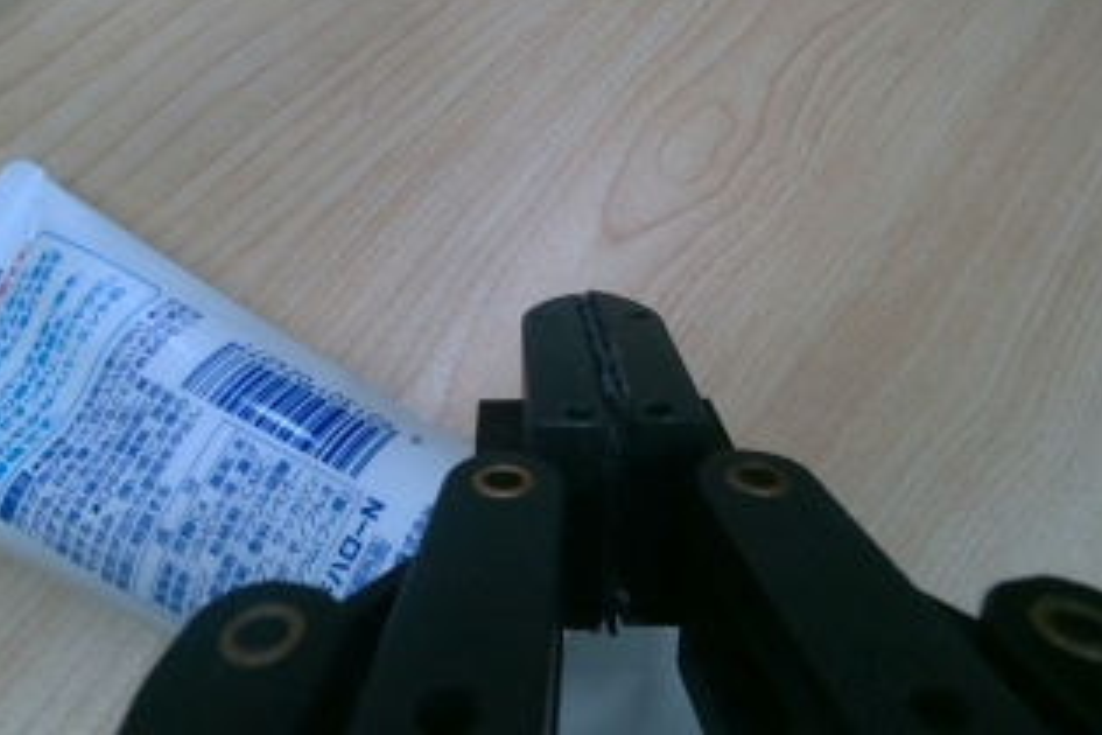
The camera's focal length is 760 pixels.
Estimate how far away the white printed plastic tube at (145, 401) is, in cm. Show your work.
Physical span ≈ 5.1 cm
Endpoints: (39, 564), (215, 294)
Span in pixels = √((215 − 39)² + (564 − 294)²) = 322 px
Depth = focal length × physical span ÷ span in pixels = 760 × 5.1 ÷ 322 = 12.0 cm
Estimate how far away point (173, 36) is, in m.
0.168
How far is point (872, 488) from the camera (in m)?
0.140
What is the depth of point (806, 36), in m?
0.181
